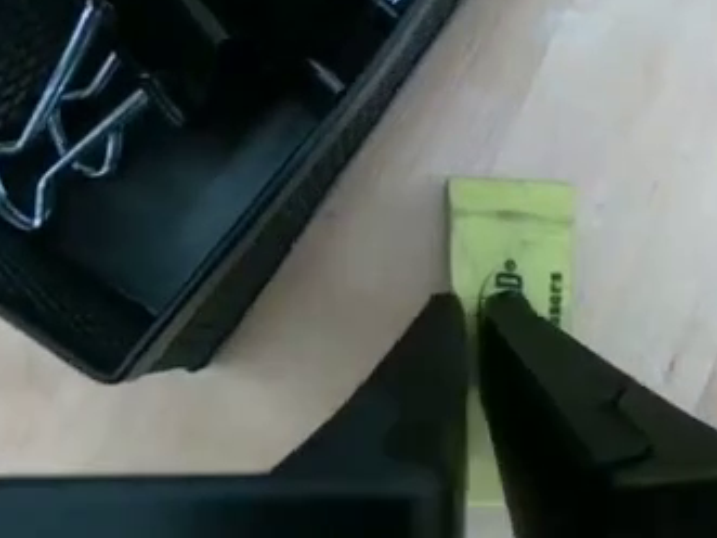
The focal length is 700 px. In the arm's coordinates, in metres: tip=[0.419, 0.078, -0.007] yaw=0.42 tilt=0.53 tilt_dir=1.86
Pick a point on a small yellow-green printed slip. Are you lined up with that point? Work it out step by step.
Small yellow-green printed slip: at (512, 239)
Where the gripper would land: (469, 317)
Offset right in the picture ≈ 0.004 m
Offset up in the picture ≈ 0.010 m
Picture right, in the arm's axes = (cos(yaw), sin(yaw)) = (cos(0.42), sin(0.42)) = (0.913, 0.408)
Picture up, in the arm's axes = (-sin(yaw), cos(yaw)) = (-0.408, 0.913)
Move = offset right · picture right + offset up · picture up = 0.004 · (0.913, 0.408) + 0.010 · (-0.408, 0.913) = (0.000, 0.011) m
New position = tip + move = (0.419, 0.078) + (0.000, 0.011) = (0.419, 0.089) m
Length of the move = √(0.000² + 0.011²) = 0.011 m
Lined up (within 0.02 m)? 0.011 < 0.02, so yes
